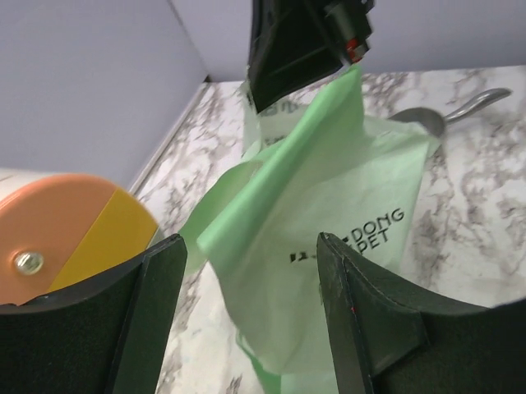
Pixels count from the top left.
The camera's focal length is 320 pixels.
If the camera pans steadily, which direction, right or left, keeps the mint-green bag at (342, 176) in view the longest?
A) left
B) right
B
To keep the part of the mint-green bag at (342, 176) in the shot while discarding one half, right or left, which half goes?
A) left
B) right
A
